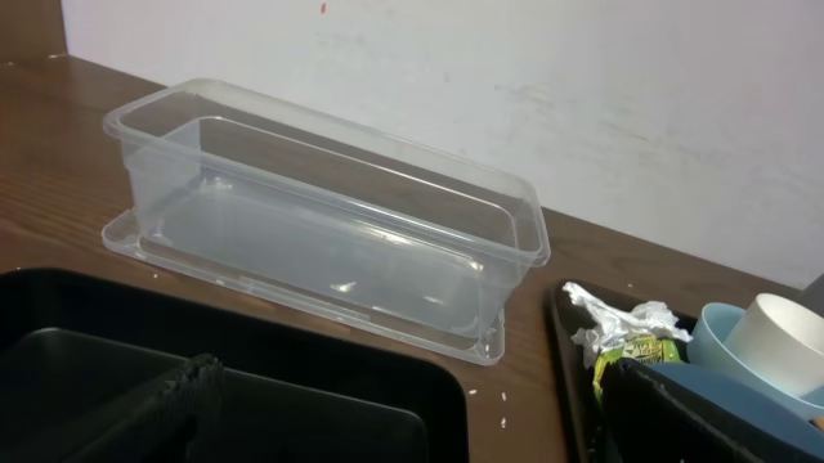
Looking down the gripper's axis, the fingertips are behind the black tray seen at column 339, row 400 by 120 mm.
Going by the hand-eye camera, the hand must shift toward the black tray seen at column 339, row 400 down.
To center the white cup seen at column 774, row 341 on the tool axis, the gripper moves 289 mm to the right and 153 mm down.
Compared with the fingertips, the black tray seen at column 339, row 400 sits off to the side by 48 mm to the left.
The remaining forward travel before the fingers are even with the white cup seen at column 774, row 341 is 190 mm.
